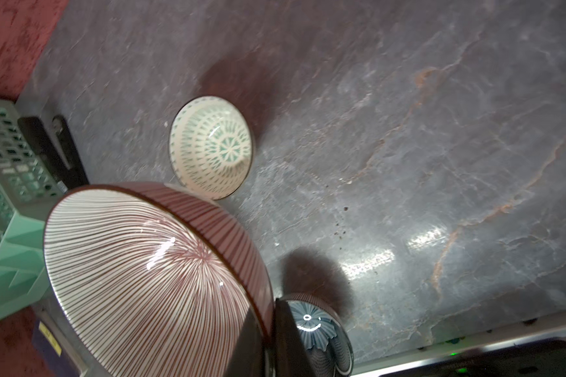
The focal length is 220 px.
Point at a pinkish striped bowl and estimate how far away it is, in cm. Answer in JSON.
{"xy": [156, 268], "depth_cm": 13.1}
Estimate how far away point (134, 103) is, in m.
0.367
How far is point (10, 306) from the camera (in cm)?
49.1
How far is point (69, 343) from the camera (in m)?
0.549
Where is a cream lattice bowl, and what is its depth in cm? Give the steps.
Location: (210, 143)
Edges: (169, 147), (252, 147)
Size in the image = 252 - 169 = 83 px
True size ≈ 10.8 cm
Depth = focal length × true size / size in the image = 220 × 10.8 / 83 = 28.6 cm
